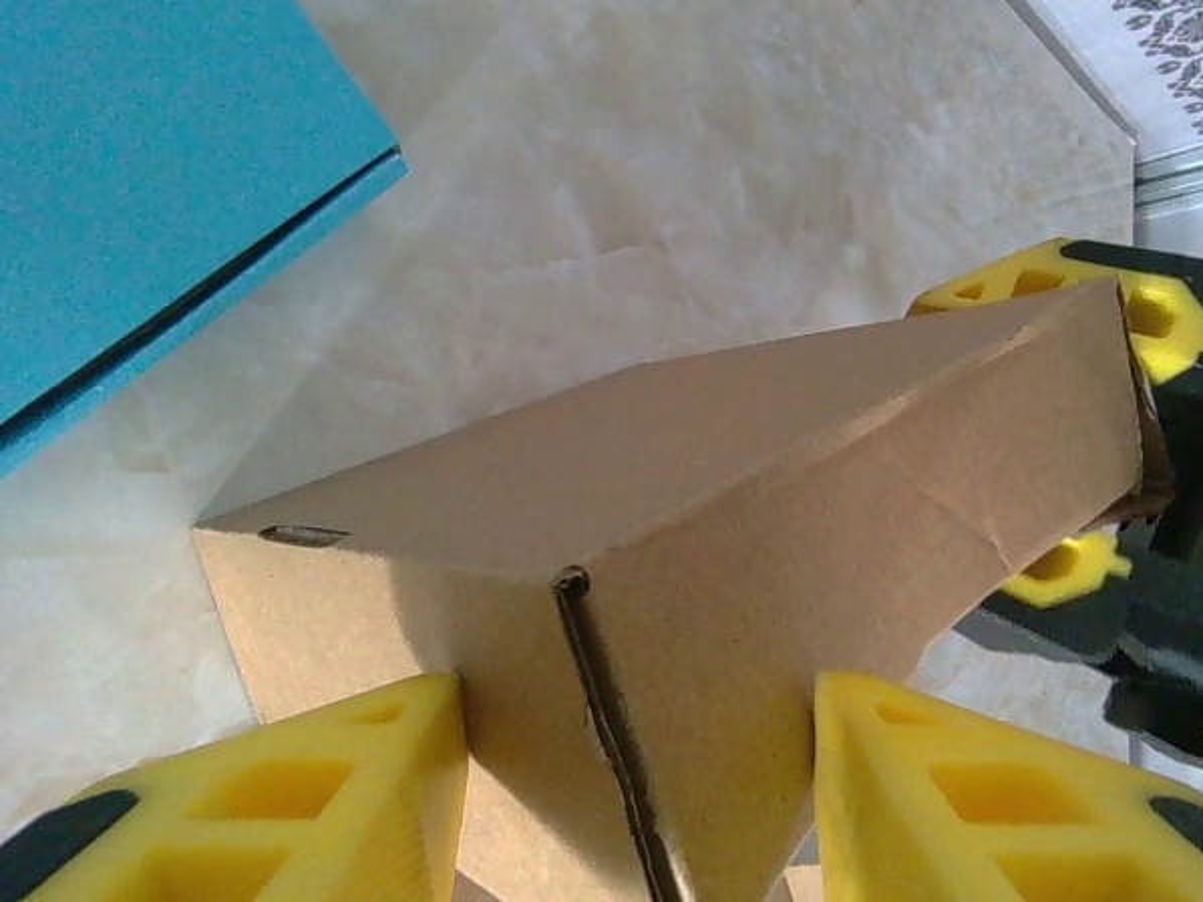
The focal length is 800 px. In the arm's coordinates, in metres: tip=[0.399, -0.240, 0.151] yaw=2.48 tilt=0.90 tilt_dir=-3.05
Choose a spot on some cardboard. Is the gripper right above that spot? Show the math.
Cardboard: pixel (640, 554)
Going straight down, the gripper lands at: (637, 714)
Error right in the image ≈ -0.012 m
Error up in the image ≈ 0.020 m
Image right, in the arm's axes = (cos(yaw), sin(yaw)) = (cos(2.48), sin(2.48)) = (-0.789, 0.614)
Image up, in the arm's axes = (-sin(yaw), cos(yaw)) = (-0.614, -0.789)
Move = error right × image right + error up × image up = -0.012 × (-0.789, 0.614) + 0.020 × (-0.614, -0.789) = (-0.003, -0.023) m
New position = tip + move = (0.399, -0.240) + (-0.003, -0.023) = (0.396, -0.263) m
Distance to move = √((-0.003)² + (-0.023)²) = 0.023 m
Lined up (within 0.02 m)? 0.023 ≥ 0.02, so no
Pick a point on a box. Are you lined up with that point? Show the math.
Box: pixel (190, 135)
Going straight down, the gripper lands at: (637, 714)
Error right in the image ≈ -0.029 m
Error up in the image ≈ 0.100 m
Image right, in the arm's axes = (cos(yaw), sin(yaw)) = (cos(2.48), sin(2.48)) = (-0.789, 0.614)
Image up, in the arm's axes = (-sin(yaw), cos(yaw)) = (-0.614, -0.789)
Move = error right × image right + error up × image up = -0.029 × (-0.789, 0.614) + 0.100 × (-0.614, -0.789) = (-0.039, -0.097) m
New position = tip + move = (0.399, -0.240) + (-0.039, -0.097) = (0.360, -0.337) m
Distance to move = √((-0.039)² + (-0.097)²) = 0.105 m
Lined up (within 0.02 m)? 0.105 ≥ 0.02, so no
